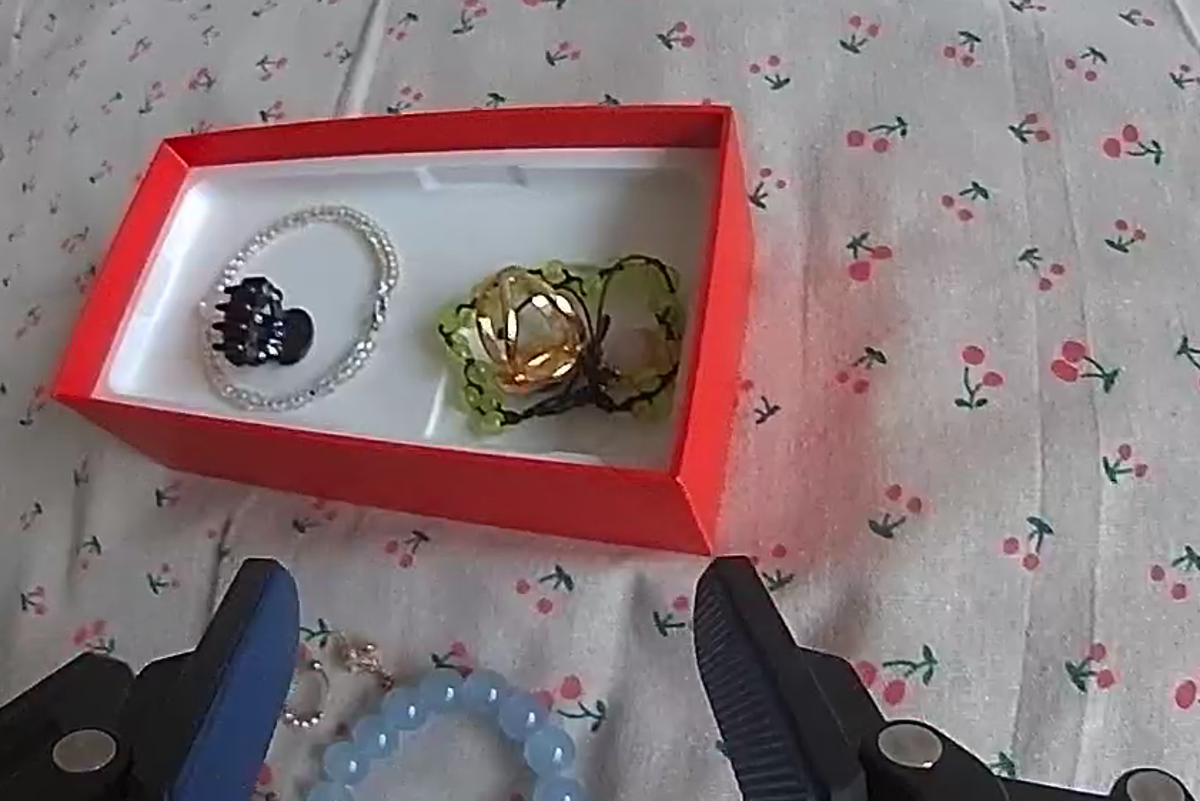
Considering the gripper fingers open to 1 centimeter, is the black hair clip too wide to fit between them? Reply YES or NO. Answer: YES
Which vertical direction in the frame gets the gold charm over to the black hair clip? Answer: up
